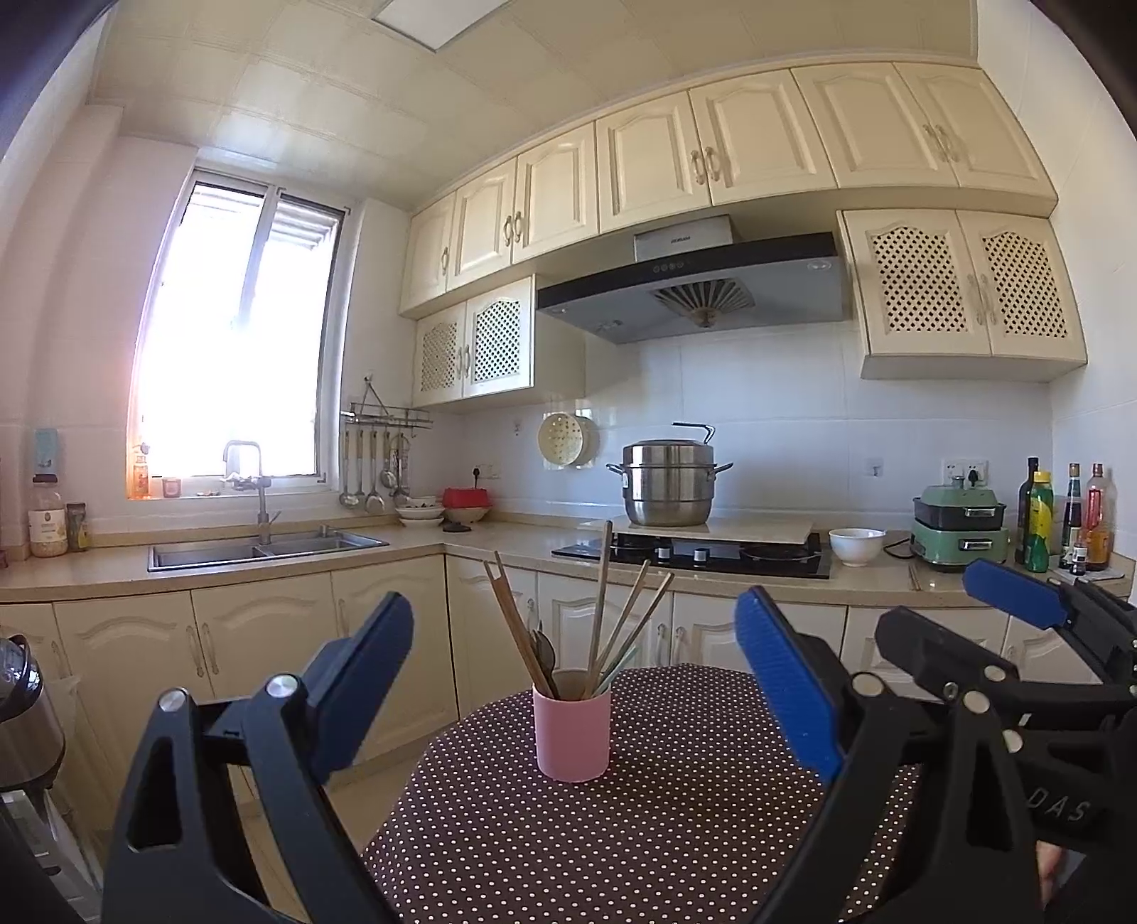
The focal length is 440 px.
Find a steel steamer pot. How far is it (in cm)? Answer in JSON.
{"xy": [669, 476], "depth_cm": 120.9}
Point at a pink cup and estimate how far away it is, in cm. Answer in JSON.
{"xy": [574, 729], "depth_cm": 38.3}
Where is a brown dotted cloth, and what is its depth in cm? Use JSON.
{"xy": [701, 807], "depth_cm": 32.5}
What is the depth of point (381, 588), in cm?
121.7
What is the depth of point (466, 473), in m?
2.198
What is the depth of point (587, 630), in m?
1.115
